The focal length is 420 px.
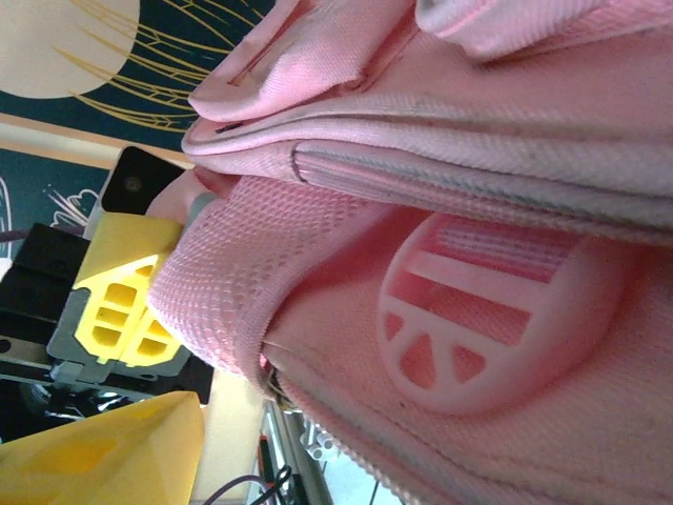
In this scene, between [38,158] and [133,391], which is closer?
[133,391]

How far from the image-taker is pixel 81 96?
52.5 centimetres

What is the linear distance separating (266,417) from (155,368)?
22.41 inches

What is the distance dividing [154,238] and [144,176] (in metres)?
0.09

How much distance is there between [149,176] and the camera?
0.722ft

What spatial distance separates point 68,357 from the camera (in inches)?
6.45

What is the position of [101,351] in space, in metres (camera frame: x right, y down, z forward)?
(-0.093, 0.037, 0.162)

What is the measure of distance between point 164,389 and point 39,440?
13.3 centimetres

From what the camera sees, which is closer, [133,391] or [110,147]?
[133,391]

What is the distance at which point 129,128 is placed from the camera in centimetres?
55.1

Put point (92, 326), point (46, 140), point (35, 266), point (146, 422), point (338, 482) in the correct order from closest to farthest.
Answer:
point (146, 422) < point (92, 326) < point (35, 266) < point (338, 482) < point (46, 140)

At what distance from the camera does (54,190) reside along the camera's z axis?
54.5 cm

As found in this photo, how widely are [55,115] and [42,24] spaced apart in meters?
0.10

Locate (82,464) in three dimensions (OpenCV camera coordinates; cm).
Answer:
(-4.5, 3.6, 7.2)

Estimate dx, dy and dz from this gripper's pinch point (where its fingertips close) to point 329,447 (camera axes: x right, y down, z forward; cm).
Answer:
(-0.9, 15.3, 31.3)

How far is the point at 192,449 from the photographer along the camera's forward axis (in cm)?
8.9

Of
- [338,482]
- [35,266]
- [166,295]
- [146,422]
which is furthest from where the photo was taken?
[338,482]

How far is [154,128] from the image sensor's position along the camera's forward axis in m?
0.56

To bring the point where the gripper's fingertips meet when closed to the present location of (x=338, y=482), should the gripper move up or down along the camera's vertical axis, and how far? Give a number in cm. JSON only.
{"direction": "down", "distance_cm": 18.7}

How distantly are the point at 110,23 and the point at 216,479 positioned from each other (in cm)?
72.5

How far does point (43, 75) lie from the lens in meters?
0.51

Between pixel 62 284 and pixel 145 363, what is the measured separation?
0.181 ft

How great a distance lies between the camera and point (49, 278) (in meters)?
0.18

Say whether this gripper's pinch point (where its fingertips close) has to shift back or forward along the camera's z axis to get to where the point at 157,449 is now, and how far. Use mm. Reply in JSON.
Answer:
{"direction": "back", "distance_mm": 19}

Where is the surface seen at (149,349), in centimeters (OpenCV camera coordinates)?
(-7.6, 3.8, 16.9)

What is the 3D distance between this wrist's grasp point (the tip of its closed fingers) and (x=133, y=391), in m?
0.14

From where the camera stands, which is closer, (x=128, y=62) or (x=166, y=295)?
(x=166, y=295)
